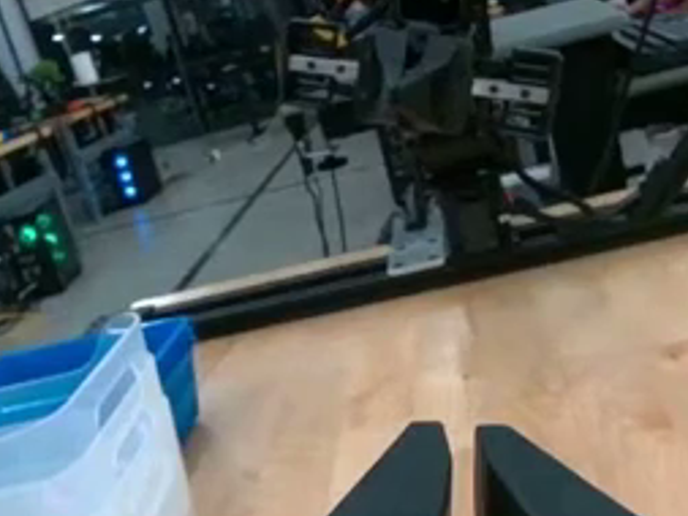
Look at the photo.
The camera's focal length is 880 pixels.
Q: Give the depth of the surface at (569, 99) relative to the camera.
A: 3.5 feet
Q: Give the depth of the surface at (99, 400) relative to the camera.
A: 1.2 feet
Q: Give the depth of the surface at (145, 484) relative to the camera.
A: 1.3 feet
